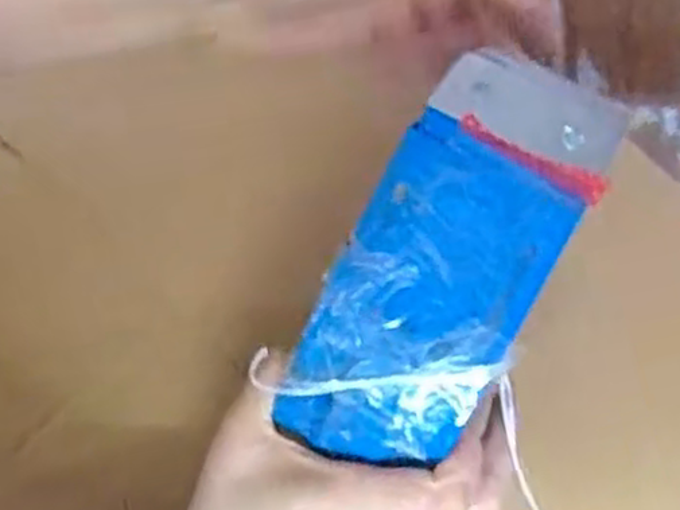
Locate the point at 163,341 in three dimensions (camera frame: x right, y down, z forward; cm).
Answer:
(-8.0, 3.9, 43.3)

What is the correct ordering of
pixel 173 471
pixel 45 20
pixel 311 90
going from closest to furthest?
pixel 45 20 → pixel 173 471 → pixel 311 90

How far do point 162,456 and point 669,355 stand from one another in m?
0.227

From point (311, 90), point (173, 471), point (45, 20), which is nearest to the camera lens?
point (45, 20)

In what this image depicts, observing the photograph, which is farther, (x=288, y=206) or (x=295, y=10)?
(x=288, y=206)

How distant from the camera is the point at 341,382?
32.9 cm

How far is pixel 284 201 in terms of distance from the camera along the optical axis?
448mm

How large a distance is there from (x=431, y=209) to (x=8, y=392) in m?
0.216

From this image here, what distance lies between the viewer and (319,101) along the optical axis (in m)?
0.450

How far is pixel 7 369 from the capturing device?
0.426 meters

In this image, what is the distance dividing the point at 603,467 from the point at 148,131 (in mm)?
255

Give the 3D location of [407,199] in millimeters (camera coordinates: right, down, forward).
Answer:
(23, -19, 328)

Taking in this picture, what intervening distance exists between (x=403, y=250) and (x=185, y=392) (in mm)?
146

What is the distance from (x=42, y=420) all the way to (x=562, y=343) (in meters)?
0.229

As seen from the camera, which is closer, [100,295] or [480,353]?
[480,353]

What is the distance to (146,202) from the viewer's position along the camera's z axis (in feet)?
1.480

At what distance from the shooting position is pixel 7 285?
44.0 cm

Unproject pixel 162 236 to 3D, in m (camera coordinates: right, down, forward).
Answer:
(-0.083, -0.009, 0.448)

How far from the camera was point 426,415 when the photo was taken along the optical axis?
1.074ft

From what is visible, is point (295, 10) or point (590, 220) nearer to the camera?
point (295, 10)

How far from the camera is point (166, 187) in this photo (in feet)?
1.481

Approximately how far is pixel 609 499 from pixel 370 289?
0.160 meters

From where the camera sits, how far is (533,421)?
41.1 centimetres
